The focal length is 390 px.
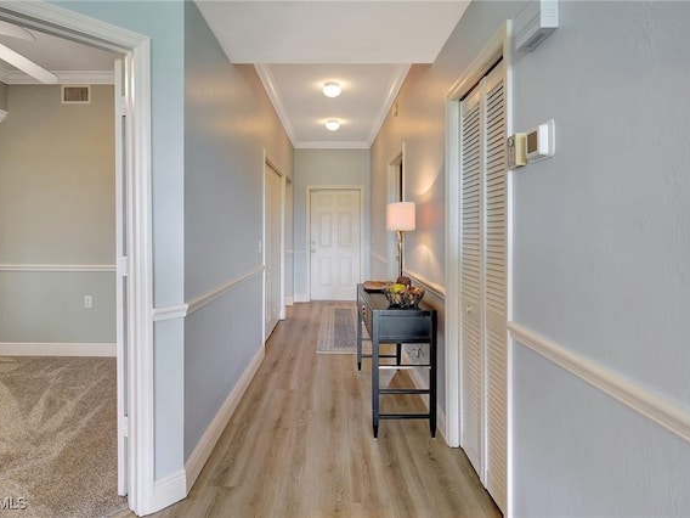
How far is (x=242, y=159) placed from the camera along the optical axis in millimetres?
3016

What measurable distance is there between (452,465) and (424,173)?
188 cm

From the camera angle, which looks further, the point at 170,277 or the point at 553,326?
the point at 170,277

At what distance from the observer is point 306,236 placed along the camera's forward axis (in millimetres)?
6711

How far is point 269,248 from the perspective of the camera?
461cm

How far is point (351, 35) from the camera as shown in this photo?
2222 millimetres

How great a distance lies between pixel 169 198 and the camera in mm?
1740

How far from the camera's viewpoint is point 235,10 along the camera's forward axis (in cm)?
198

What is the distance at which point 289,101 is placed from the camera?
14.7 ft

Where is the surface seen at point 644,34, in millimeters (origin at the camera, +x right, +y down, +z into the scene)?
(640, -480, 855)

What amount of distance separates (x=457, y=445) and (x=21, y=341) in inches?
160

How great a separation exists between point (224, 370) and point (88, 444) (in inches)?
32.8

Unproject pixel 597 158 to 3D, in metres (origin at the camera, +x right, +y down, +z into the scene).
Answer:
(0.64, -0.26, 1.02)

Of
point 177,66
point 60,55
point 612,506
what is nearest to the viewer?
point 612,506

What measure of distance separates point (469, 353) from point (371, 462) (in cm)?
79

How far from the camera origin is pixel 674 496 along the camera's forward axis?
80cm

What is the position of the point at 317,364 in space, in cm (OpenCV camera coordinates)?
(-26, 100, 367)

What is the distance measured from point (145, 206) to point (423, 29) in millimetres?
1731

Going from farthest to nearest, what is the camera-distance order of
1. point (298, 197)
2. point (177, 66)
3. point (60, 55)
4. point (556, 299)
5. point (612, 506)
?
point (298, 197) → point (60, 55) → point (177, 66) → point (556, 299) → point (612, 506)

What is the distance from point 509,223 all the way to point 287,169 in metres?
4.63

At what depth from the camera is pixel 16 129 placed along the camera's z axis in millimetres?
3575

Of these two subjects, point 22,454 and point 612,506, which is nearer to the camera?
point 612,506

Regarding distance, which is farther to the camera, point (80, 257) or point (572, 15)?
point (80, 257)
